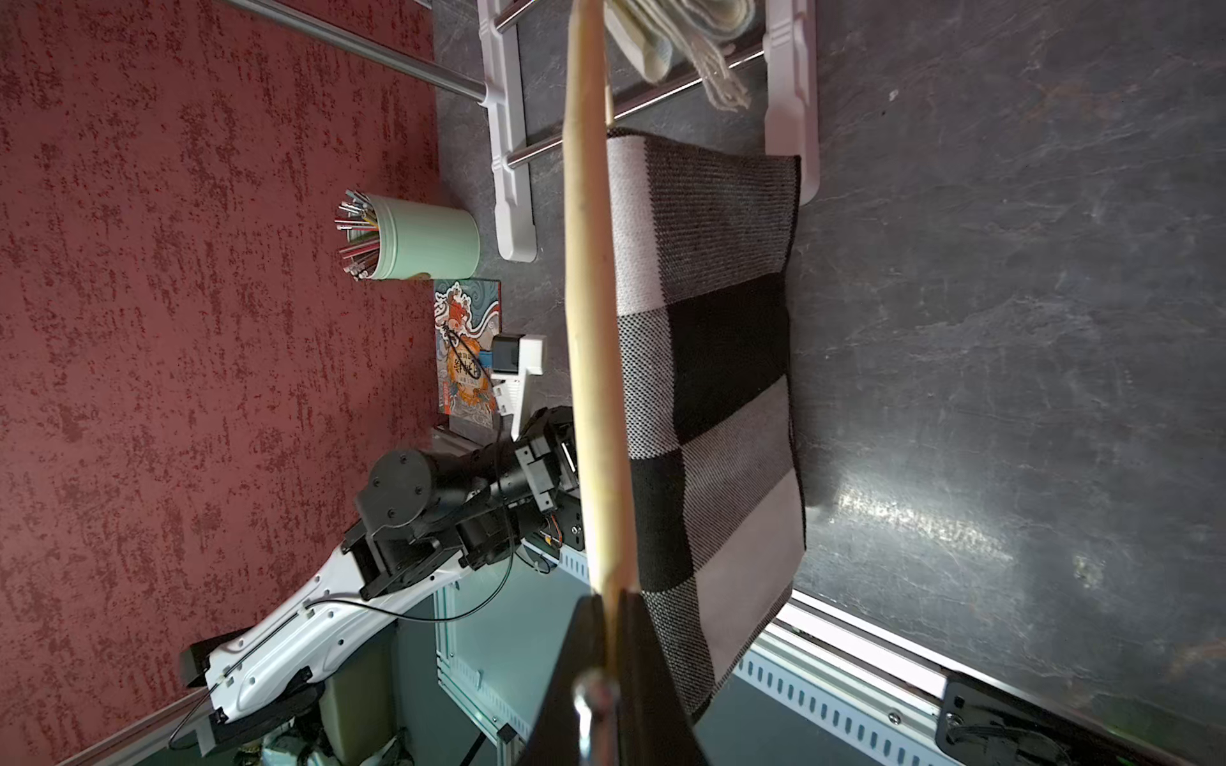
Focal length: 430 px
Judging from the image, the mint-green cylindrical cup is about 5.8 inches long.
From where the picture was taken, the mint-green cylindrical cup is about 24.4 inches away.
